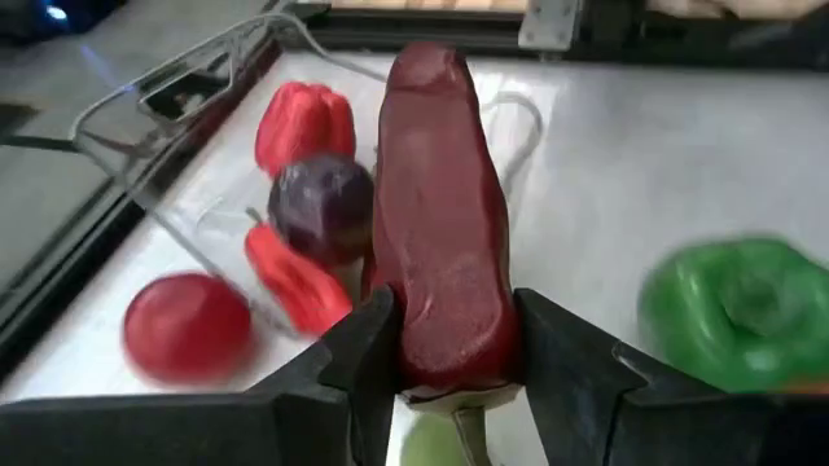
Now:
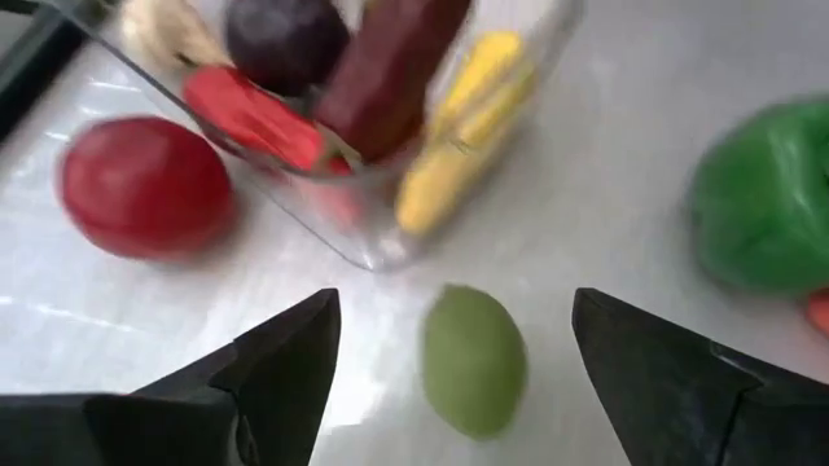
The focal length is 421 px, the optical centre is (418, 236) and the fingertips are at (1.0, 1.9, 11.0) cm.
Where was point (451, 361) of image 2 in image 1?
out of view
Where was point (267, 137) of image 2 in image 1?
[298, 285]
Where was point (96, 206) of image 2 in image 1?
[150, 347]
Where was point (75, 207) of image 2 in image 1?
[134, 349]
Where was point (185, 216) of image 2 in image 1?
[215, 352]
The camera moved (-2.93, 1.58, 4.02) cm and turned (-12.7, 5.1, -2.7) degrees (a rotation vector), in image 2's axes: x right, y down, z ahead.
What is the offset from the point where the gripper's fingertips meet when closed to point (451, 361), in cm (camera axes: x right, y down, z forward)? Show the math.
In image 1: out of view, so can't triangulate
Depth by eye ≈ 16.3 cm
Right of the camera = (x − centre x) × depth / focal length = (451 − 418) × 16.3 / 421 = 1.3 cm
Down from the camera = (y − centre y) × depth / focal length = (361 − 236) × 16.3 / 421 = 4.8 cm
From the fingertips = (right, down, depth) − fingertips = (1.3, 4.8, 16.3) − (1.0, 1.9, 11.0) = (0.3, 2.9, 5.3) cm
If I closed now, would that point be between the fingertips? no
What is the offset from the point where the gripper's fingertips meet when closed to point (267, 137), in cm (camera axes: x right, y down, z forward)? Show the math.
In image 1: (298, 285)
Lens distortion: small
With the camera's turn undone = (298, 285) rotated by (12.7, -5.1, 2.7) degrees = (256, 185)
Parallax in y = 185 − 137 = 48 px
Pixels from centre = 185 − 236 = -51 px
Depth = (focal length × move down − pixels from centre × move ahead) / parallax = (421 × 1.58 − (-51) × 4.02) / 48 = (665.18 − (-205.02)) / 48 = 870.2 / 48 = 18.1 cm
Right of the camera = (x − centre x) × depth / focal length = (267 − 418) × 18.1 / 421 = -6.5 cm
Down from the camera = (y − centre y) × depth / focal length = (137 − 236) × 18.1 / 421 = -4.3 cm
From the fingertips = (right, down, depth) − fingertips = (-6.5, -4.3, 18.1) − (1.0, 1.9, 11.0) = (-7.5, -6.2, 7.1) cm
If I closed now, would that point be between the fingertips? no
